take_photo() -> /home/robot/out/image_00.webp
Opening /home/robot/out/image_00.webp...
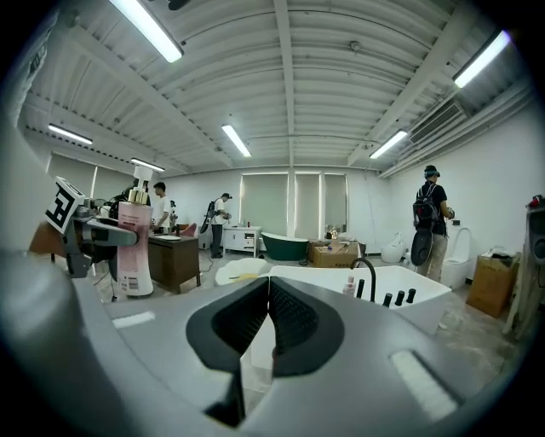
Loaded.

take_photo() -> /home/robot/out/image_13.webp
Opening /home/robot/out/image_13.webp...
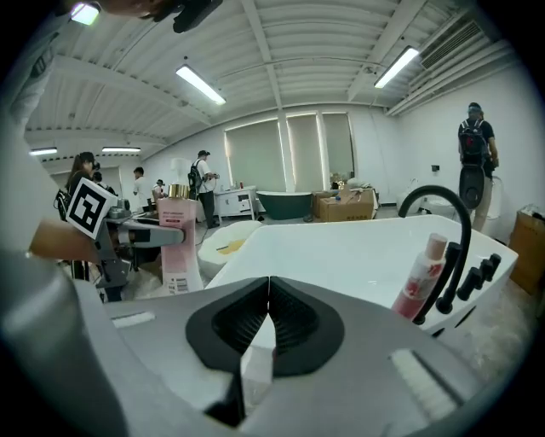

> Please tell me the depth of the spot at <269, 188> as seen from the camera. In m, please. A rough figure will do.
3.5 m
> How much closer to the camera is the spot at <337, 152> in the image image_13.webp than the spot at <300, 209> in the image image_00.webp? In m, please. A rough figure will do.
1.0 m
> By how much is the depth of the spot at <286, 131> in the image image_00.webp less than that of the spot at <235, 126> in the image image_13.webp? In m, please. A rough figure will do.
0.6 m
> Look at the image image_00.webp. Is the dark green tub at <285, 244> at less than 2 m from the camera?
no
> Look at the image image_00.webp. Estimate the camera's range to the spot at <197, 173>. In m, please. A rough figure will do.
4.3 m
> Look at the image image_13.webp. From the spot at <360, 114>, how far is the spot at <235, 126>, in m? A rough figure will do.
3.5 m
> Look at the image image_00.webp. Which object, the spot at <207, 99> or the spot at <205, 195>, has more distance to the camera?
the spot at <205, 195>
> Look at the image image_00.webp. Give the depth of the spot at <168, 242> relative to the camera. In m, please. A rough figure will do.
1.3 m
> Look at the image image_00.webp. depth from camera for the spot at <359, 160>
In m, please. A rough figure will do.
3.5 m
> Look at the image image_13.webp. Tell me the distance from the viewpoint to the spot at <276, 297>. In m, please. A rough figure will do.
0.1 m
